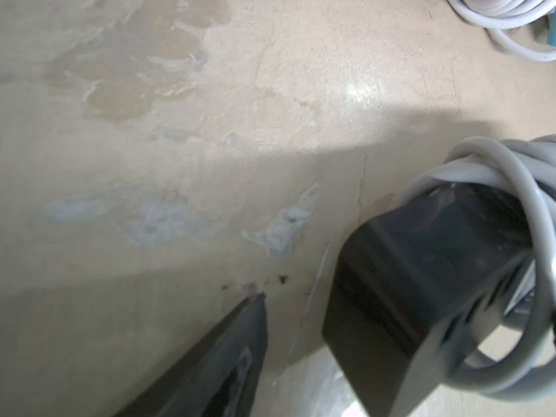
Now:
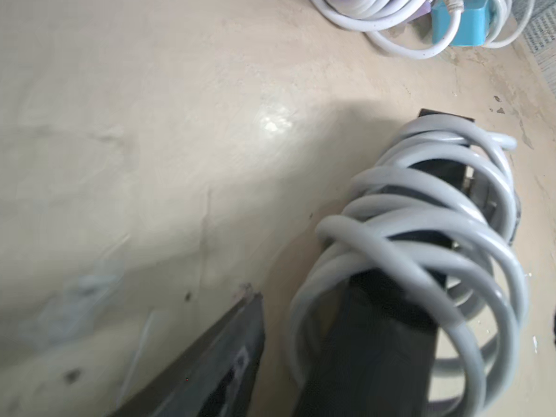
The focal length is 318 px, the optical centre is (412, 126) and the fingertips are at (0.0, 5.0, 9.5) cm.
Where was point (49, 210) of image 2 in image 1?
[272, 153]
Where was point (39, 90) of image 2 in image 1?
[268, 60]
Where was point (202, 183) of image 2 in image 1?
[361, 151]
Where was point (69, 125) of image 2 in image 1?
[283, 90]
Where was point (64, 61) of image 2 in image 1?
[281, 38]
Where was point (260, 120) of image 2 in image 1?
[401, 103]
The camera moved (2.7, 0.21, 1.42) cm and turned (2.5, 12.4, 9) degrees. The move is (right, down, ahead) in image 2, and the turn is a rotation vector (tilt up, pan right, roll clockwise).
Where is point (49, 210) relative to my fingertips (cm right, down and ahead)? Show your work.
Match in image 1: (272, 153)
Lens distortion: small
Without the rotation = (272, 153) rotated by (-2.5, -12.4, -9) degrees = (187, 202)
Shift in x = 187 − 49 = 138 px
Pixels from centre = 187 − 412 = -225 px
Depth = (focal length × move right − pixels from centre × move ahead) ÷ shift = (318 × 2.7 − (-225) × 1.42) ÷ 138 = (858.6 − (-319.5)) ÷ 138 = 1178.1 ÷ 138 = 8.5 cm
Right of the camera ≈ -9.7 cm
Down from the camera ≈ 2.1 cm
Offset = (right, down, depth) − fingertips = (-9.7, 2.1, 8.5) − (0.0, 5.0, 9.5) = (-9.7, -2.9, -1.0) cm
Between the fingers? no
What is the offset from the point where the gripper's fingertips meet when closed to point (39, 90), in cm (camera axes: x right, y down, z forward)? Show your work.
Match in image 1: (268, 60)
Lens distortion: small
Without the rotation = (268, 60) rotated by (-2.5, -12.4, -9) degrees = (167, 98)
Shift in x = 167 − 39 = 128 px
Pixels from centre = 167 − 412 = -245 px
Depth = (focal length × move right − pixels from centre × move ahead) ÷ shift = (318 × 2.7 − (-245) × 1.42) ÷ 128 = (858.6 − (-347.9)) ÷ 128 = 1206.5 ÷ 128 = 9.4 cm
Right of the camera = (x − centre x) × depth ÷ focal length = (39 − 412) × 9.4 ÷ 318 = -11.0 cm
Down from the camera = (y − centre y) × depth ÷ focal length = (90 − 126) × 9.4 ÷ 318 = -1.1 cm
Offset = (right, down, depth) − fingertips = (-11.0, -1.1, 9.4) − (0.0, 5.0, 9.5) = (-11.0, -6.1, -0.1) cm
Between the fingers? no
